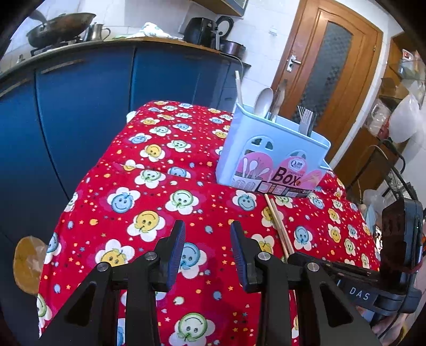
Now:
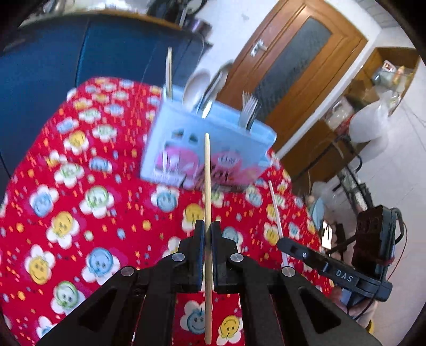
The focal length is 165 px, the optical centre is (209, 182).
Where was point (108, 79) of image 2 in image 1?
[167, 102]
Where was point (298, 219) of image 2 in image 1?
[355, 222]
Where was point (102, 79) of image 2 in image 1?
[161, 102]
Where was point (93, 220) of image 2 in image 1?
[180, 217]
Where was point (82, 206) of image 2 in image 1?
[167, 205]
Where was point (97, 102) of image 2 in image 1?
[164, 121]
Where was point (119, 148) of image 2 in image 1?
[194, 158]
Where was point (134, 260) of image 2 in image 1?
[221, 253]
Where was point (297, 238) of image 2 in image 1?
[356, 238]
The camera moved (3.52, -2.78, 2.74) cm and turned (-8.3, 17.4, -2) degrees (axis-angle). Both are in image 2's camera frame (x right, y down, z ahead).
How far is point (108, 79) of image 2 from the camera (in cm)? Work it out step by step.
Same point in image 1: (167, 102)
Lens distortion: too large to triangulate
Depth ≈ 31.9 cm
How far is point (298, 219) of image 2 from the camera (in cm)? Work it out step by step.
Same point in image 1: (355, 222)
Lens distortion: too large to triangulate
Depth ≈ 32.0 cm
